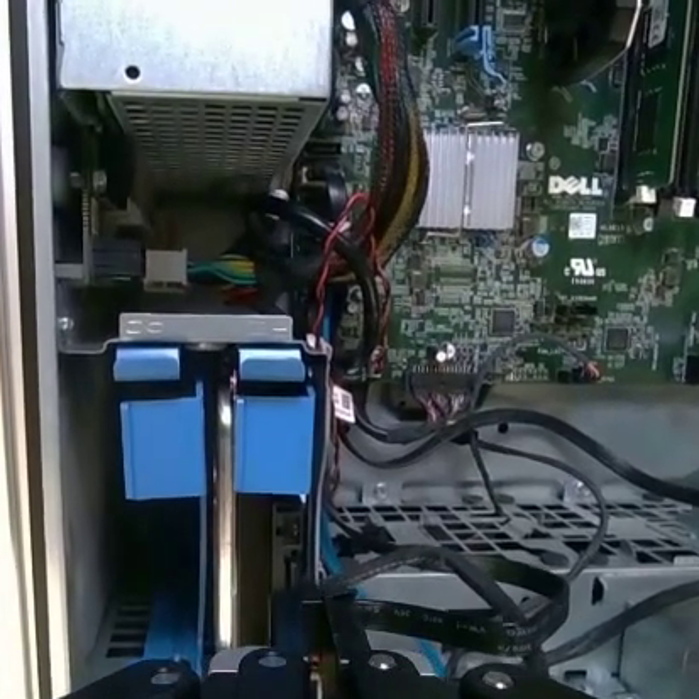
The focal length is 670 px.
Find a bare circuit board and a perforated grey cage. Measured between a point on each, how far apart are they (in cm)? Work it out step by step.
Bare circuit board: pixel (652, 288), depth ≈ 31.6 cm
Perforated grey cage: pixel (215, 85), depth ≈ 15.1 cm
Offset in the image plane ≈ 19.9 cm
Depth offset = 31.6 − 15.1 = 16.5 cm
Total distance = √(offset in the image plane² + depth offset²) = √(19.9² + 16.5²) = 25.9 cm
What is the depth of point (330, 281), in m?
0.259
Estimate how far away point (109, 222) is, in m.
0.185
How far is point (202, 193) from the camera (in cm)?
28.0
